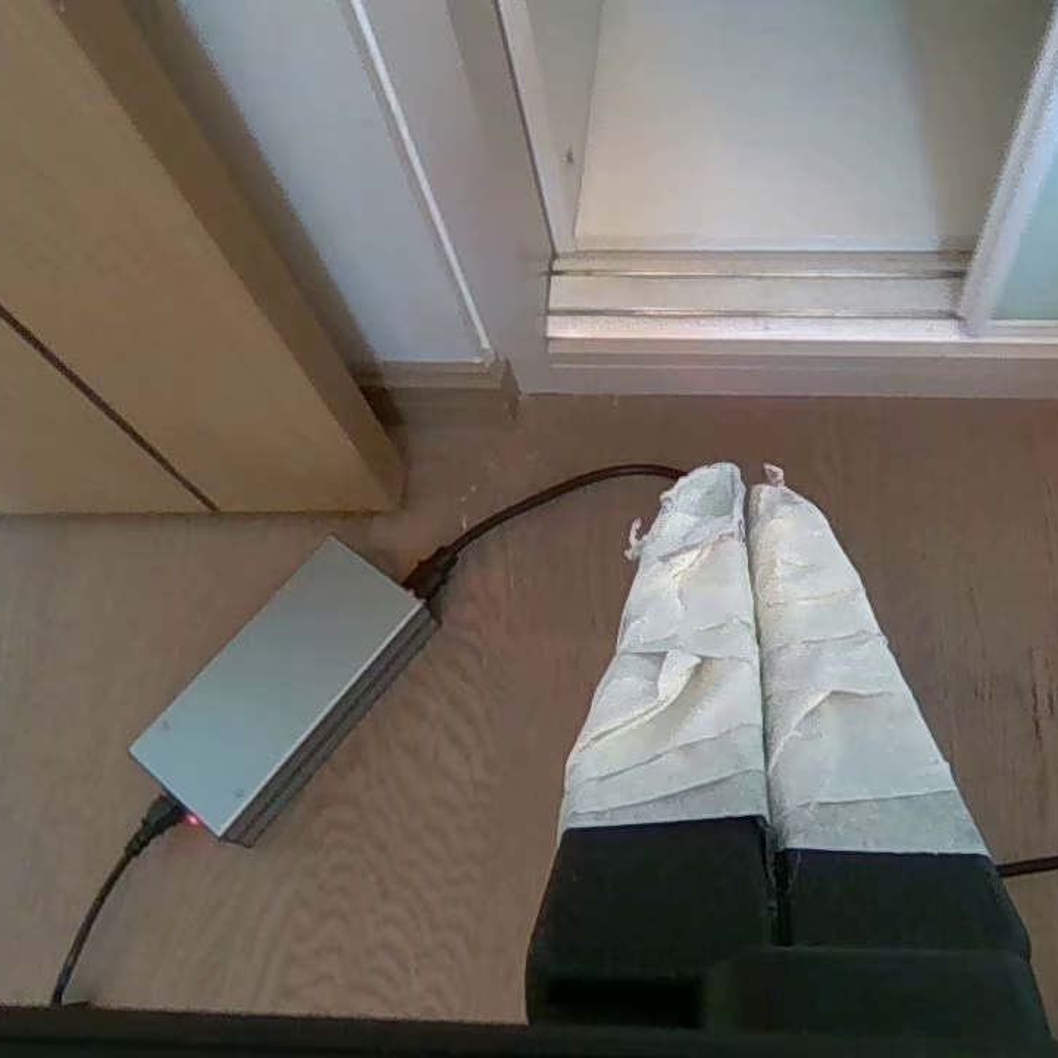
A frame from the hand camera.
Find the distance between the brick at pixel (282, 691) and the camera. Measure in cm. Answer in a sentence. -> The camera is separated from the brick at pixel (282, 691) by 70.4 cm.
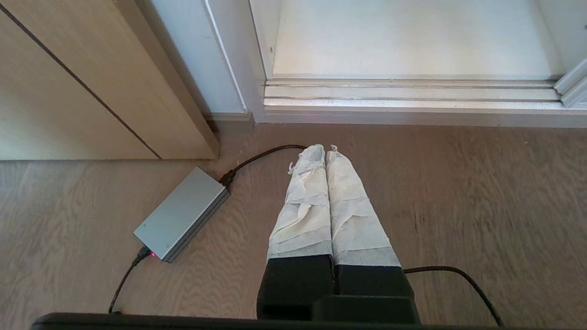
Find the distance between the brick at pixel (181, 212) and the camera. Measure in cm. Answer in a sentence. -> The camera is separated from the brick at pixel (181, 212) by 70.8 cm.
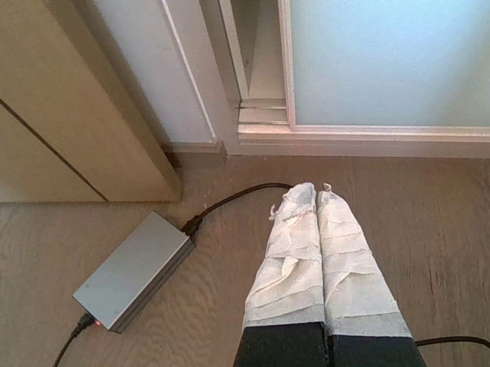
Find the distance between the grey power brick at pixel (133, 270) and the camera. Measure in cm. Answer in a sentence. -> The camera is separated from the grey power brick at pixel (133, 270) by 70.5 cm.
